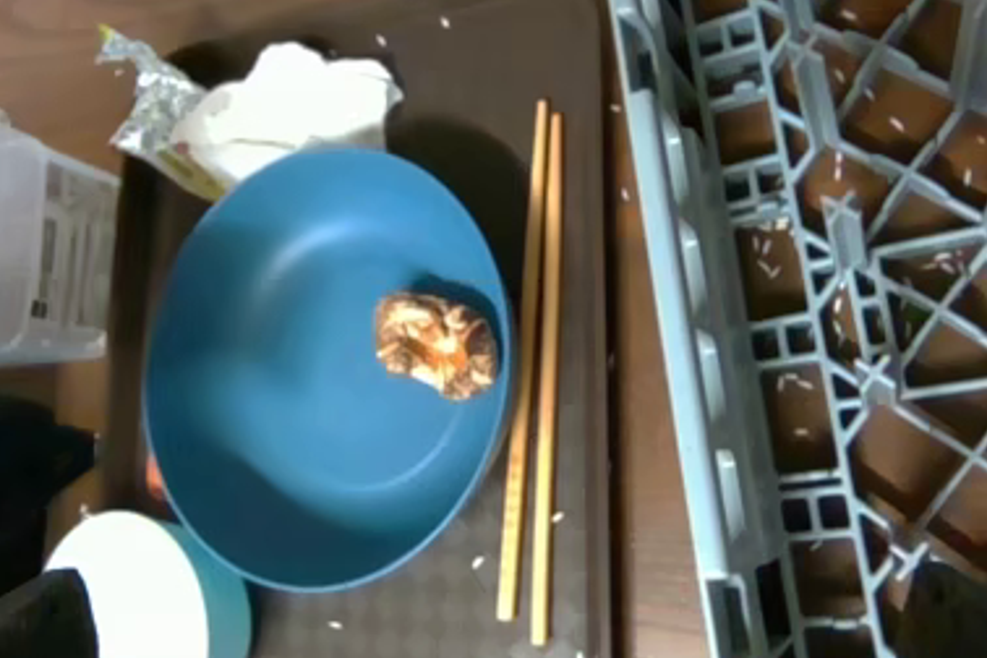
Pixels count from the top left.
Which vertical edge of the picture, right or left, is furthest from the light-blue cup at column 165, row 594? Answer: Right
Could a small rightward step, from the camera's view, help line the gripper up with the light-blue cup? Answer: No
